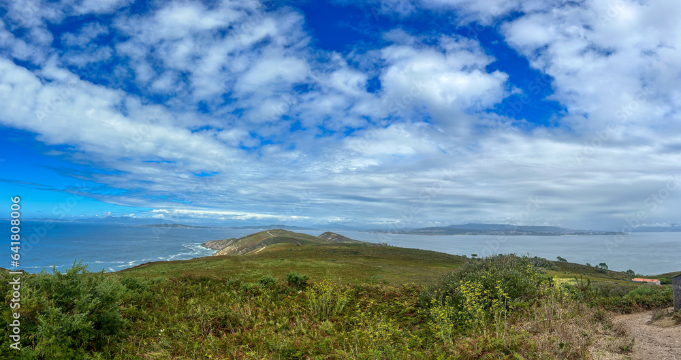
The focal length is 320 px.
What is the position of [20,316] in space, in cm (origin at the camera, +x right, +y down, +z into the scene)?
(-646, 275, 647)

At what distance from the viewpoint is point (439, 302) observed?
9.14m

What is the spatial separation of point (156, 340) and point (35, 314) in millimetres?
2370

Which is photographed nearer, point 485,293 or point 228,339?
point 228,339

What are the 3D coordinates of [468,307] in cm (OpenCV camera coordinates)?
(320, 320, 804)

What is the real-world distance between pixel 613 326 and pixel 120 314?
13.2 metres

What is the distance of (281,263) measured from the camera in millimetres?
30469

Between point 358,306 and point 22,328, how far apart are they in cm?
819

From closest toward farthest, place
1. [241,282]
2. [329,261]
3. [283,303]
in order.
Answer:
[283,303], [241,282], [329,261]

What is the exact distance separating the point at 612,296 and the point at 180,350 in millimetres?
20680

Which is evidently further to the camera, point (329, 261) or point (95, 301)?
point (329, 261)

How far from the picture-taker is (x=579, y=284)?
55.4 feet

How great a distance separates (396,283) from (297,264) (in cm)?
1197

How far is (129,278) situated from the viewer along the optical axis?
11.1 meters

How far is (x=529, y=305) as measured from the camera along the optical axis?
30.0 feet

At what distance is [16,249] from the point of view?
6590 mm

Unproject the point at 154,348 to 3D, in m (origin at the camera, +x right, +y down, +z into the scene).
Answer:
(-4.09, 3.72, 7.05)

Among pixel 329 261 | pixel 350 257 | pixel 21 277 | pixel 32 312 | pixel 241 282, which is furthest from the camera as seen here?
pixel 350 257

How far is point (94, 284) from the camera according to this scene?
802cm

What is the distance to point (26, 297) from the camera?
6.48 metres

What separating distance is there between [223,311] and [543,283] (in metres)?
9.62

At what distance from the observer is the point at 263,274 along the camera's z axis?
17.4 metres
